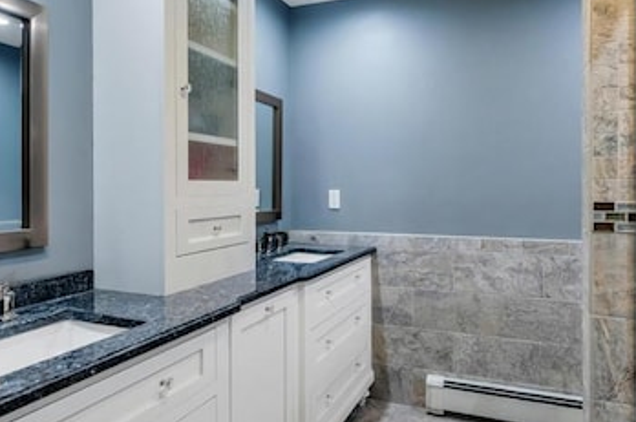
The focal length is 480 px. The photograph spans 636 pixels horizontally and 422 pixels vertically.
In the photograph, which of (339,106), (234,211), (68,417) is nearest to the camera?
(68,417)

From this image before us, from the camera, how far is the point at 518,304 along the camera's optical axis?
2656 millimetres

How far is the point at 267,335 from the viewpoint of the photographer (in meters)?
1.85

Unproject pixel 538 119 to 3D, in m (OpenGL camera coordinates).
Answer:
(1.24, 0.52, -2.63)

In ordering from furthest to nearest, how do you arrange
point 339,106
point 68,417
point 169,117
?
point 339,106
point 169,117
point 68,417

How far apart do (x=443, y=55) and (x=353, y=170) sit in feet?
2.92

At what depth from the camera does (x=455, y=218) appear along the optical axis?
9.27ft

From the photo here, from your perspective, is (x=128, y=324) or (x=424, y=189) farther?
(x=424, y=189)

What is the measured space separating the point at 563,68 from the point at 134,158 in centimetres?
226

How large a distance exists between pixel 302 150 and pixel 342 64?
62cm

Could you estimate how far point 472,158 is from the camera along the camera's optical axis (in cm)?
278

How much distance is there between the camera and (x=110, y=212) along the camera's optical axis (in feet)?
5.81

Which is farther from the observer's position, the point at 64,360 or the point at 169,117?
the point at 169,117

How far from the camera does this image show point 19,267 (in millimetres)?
1572

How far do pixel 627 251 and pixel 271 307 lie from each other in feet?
3.98

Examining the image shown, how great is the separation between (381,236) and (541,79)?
4.24ft

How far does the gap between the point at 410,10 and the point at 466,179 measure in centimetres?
111

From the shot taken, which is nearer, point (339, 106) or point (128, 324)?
point (128, 324)

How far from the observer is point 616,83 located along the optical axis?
138 centimetres

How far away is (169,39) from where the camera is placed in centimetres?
168

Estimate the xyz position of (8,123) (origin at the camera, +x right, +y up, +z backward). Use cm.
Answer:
(-97, 28, -153)

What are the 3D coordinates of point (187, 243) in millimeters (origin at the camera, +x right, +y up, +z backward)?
(-480, -115, -1809)

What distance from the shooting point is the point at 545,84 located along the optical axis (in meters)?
2.61
